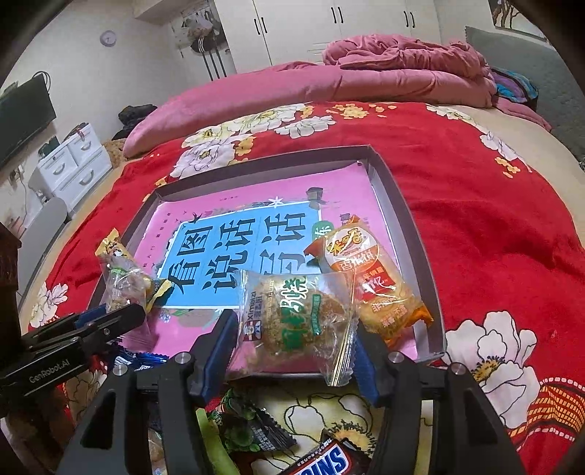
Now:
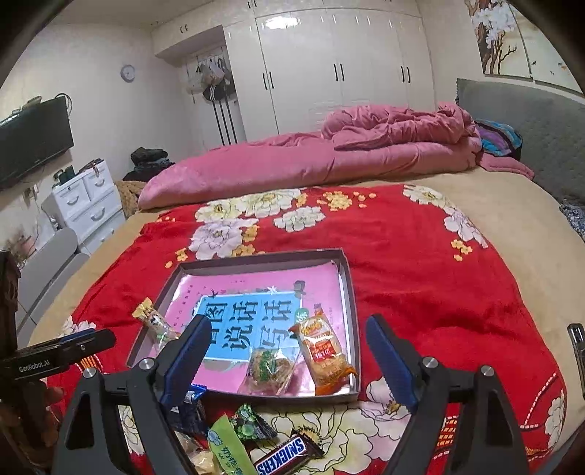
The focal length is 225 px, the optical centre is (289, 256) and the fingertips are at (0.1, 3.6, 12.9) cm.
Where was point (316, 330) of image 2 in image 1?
[354, 246]
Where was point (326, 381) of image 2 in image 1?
[383, 337]
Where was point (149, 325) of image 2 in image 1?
[108, 262]
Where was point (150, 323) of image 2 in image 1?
[109, 260]
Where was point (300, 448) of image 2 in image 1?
[340, 465]
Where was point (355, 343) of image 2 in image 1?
[418, 267]
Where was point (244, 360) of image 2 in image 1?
[233, 306]
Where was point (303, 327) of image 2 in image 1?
[330, 243]
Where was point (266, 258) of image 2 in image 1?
[266, 163]
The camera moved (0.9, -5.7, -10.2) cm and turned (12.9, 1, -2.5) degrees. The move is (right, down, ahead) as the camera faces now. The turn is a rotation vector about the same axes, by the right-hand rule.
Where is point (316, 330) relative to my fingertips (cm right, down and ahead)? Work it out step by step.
Same point in image 1: (354, 246)
Lens distortion: small
Without the rotation = (354, 246) rotated by (-12.9, -1, 2.5) degrees = (350, 300)
Shift in x = 350 - 316 = 34 px
Pixels from centre = 350 - 289 = 61 px
Depth = (focal length * move right - pixels from centre * move ahead) / shift = (225 * 0.9 - 61 * (-10.2)) / 34 = (202.5 - (-622.2)) / 34 = 824.7 / 34 = 24.3 cm
Right of the camera ~ 3.0 cm
Down from the camera ~ 8.4 cm
From the fingertips = (right, down, depth) - fingertips = (3.0, 8.4, 24.3) - (0.1, 3.6, 12.9) = (2.9, 4.8, 11.4) cm
Would the fingertips close on that exact spot? no
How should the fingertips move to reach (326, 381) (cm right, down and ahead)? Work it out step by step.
Same point in image 1: (383, 337)
Lens distortion: large, but it has little effect on this depth
Without the rotation = (383, 337) rotated by (-12.9, -1, 2.5) degrees = (384, 404)
Shift in x = 384 - 326 = 58 px
Pixels from centre = 384 - 289 = 95 px
Depth = (focal length * move right - pixels from centre * move ahead) / shift = (225 * 0.9 - 95 * (-10.2)) / 58 = (202.5 - (-969)) / 58 = 1171.5 / 58 = 20.2 cm
Right of the camera ~ 3.7 cm
Down from the camera ~ 12.8 cm
From the fingertips = (right, down, depth) - fingertips = (3.7, 12.8, 20.2) - (0.1, 3.6, 12.9) = (3.6, 9.2, 7.3) cm
Would the fingertips close on that exact spot? no
